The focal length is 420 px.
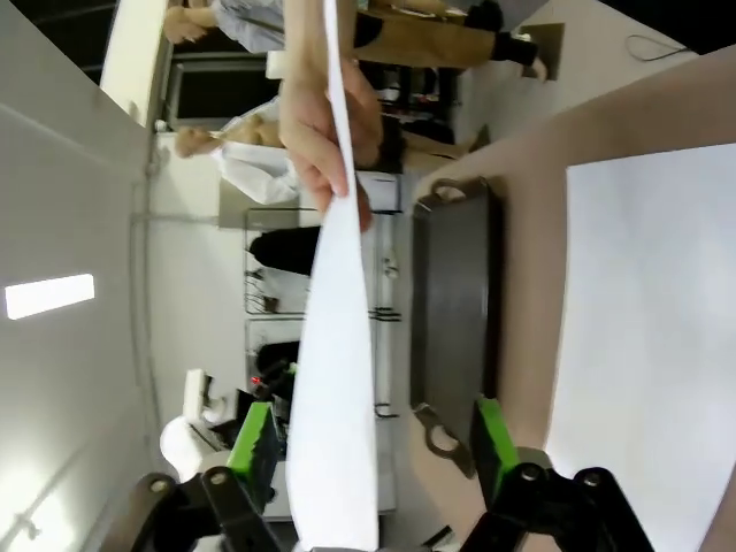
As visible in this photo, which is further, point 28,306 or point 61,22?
point 61,22

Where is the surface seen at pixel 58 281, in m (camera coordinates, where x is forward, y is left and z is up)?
(2.405, 2.242, 0.052)

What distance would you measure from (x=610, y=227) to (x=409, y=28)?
1572 millimetres

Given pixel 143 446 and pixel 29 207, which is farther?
pixel 143 446

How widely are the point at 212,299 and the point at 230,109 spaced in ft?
7.162

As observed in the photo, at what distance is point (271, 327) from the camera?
4.639 m

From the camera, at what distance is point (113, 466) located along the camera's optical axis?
2957 mm

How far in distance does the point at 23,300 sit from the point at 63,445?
42.11 inches

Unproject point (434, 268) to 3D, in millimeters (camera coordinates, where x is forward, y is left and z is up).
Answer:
(705, -111, 34)

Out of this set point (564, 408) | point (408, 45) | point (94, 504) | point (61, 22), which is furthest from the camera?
point (61, 22)

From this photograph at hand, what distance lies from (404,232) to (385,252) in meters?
0.474

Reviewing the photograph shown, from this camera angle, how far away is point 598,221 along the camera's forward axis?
31.4 cm

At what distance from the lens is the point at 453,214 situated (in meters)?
0.617

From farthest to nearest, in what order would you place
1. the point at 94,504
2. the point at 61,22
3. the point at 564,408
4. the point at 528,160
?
the point at 61,22, the point at 94,504, the point at 528,160, the point at 564,408

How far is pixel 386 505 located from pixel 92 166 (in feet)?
15.908

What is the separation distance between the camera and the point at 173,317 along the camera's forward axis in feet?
14.534

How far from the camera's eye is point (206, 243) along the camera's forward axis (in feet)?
14.532

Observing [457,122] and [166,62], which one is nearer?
[457,122]

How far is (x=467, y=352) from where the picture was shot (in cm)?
57.1

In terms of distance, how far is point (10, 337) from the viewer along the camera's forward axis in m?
1.781

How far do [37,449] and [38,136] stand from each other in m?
2.033

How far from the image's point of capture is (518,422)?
1.450 feet

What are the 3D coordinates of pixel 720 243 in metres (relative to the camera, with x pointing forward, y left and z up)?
(0.193, -0.221, 0.028)
